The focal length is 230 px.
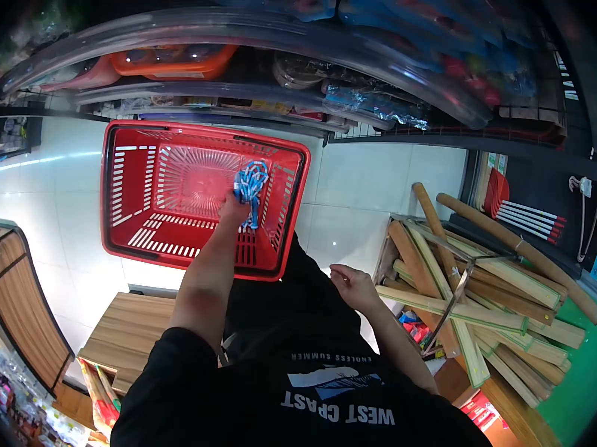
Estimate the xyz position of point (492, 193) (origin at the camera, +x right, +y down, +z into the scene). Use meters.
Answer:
(1.363, -0.215, 1.176)

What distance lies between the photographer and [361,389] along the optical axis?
22.2 cm

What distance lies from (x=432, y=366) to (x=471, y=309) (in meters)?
1.066

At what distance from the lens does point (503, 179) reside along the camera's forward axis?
3.824ft

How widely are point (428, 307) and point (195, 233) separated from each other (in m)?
1.106

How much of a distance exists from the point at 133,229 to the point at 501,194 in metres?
2.007

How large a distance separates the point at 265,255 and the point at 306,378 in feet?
1.261

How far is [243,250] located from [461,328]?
108.4 centimetres

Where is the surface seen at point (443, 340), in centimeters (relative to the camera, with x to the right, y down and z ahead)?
(73.8, 58.9, 87.8)

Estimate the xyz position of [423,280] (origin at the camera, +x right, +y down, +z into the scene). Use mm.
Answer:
(668, 304, 1072)

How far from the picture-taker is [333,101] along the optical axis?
0.394 metres

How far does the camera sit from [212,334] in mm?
263

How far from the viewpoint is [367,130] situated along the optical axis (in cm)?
69.1

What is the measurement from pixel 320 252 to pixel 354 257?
0.774 feet

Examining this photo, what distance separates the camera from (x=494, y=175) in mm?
1151

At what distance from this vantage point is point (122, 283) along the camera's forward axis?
1.091 meters

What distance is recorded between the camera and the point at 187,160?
62.6 centimetres

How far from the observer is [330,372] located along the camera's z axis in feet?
0.812
